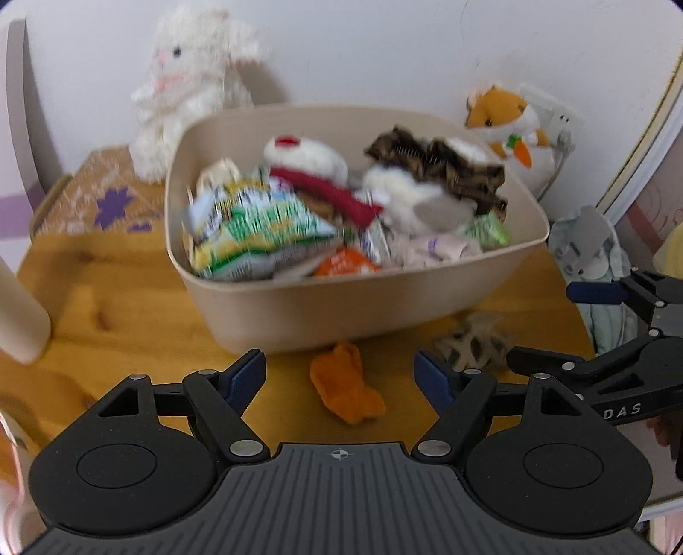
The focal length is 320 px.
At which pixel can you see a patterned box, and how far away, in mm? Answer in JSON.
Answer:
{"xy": [97, 191], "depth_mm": 337}

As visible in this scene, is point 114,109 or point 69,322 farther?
point 114,109

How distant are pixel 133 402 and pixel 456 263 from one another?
0.179m

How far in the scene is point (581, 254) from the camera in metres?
0.440

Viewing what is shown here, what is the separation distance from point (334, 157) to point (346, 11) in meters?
0.266

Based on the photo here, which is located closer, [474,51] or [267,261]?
[267,261]

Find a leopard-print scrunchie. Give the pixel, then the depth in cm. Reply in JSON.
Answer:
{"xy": [474, 341], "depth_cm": 27.0}

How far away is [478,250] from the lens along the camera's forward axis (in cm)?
25.0

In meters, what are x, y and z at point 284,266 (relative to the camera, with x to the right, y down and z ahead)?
(-0.037, -0.009, 0.208)

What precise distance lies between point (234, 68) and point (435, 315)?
0.344 m

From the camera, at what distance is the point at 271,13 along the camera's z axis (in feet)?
0.969

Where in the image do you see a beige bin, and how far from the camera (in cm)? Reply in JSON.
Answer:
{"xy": [324, 307], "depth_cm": 18.8}

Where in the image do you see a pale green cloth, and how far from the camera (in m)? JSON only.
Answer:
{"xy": [592, 256], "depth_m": 0.418}

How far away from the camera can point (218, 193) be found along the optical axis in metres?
0.192

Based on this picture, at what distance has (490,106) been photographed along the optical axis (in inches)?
14.66

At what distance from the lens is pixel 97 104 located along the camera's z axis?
330 mm

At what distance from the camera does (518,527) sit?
3.5 centimetres

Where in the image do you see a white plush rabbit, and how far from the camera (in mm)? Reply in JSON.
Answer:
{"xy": [191, 82], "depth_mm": 259}

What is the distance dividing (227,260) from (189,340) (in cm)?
11.7

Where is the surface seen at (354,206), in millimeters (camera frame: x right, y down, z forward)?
(9, -56, 235)

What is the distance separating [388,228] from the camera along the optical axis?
28.1 centimetres

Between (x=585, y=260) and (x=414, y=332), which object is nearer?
(x=414, y=332)
